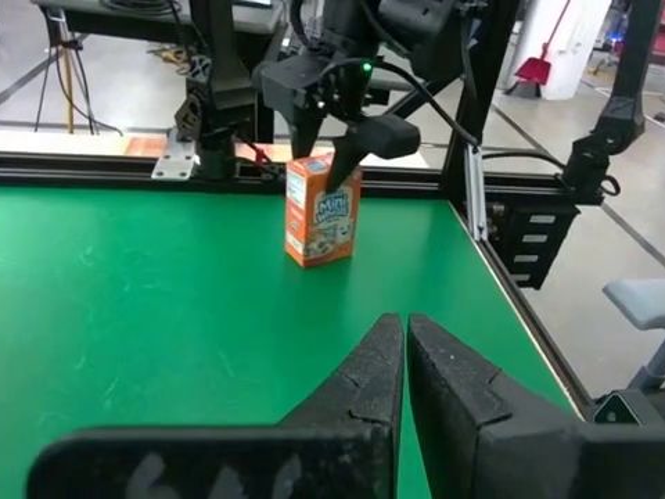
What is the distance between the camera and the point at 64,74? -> approximately 1.135 m
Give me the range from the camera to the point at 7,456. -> approximately 0.334 m
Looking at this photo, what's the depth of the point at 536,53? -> approximately 3.993 m
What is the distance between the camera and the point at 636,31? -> approximately 0.625 m
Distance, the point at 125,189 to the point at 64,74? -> approximately 0.705 m
